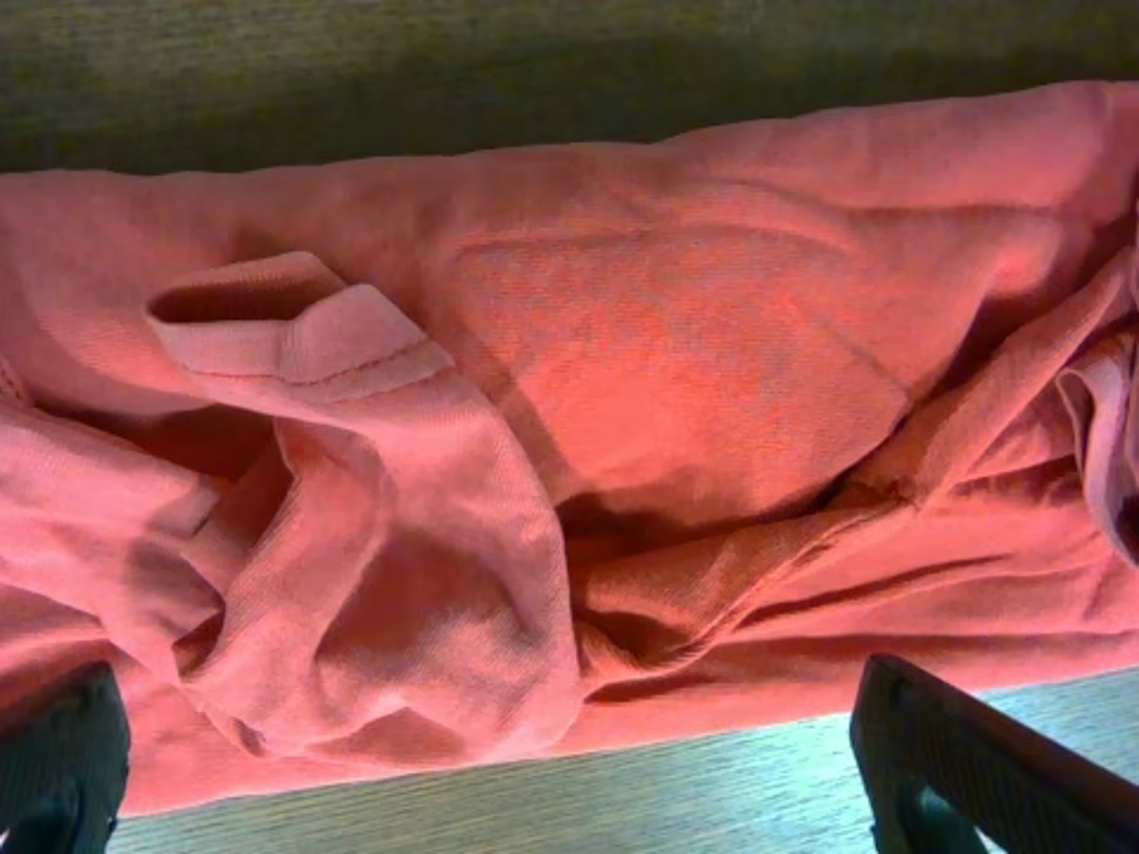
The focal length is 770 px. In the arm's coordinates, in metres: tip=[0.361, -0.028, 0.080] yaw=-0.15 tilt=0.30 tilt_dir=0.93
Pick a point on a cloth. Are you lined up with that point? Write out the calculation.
Cloth: at (485, 451)
Spot straight below the gripper: (448, 543)
Offset right in the picture ≈ 0.006 m
Offset up in the picture ≈ 0.021 m
Picture right, in the arm's axes = (cos(yaw), sin(yaw)) = (cos(-0.15), sin(-0.15)) = (0.989, -0.149)
Picture up, in the arm's axes = (-sin(yaw), cos(yaw)) = (0.149, 0.989)
Move = offset right × picture right + offset up × picture up = 0.006 × (0.989, -0.149) + 0.021 × (0.149, 0.989) = (0.009, 0.020) m
Target = tip + move = (0.361, -0.028) + (0.009, 0.020) = (0.370, -0.008) m
Length of the move = √(0.009² + 0.020²) = 0.022 m
Lined up (within 0.02 m)? 0.022 ≥ 0.02, so no
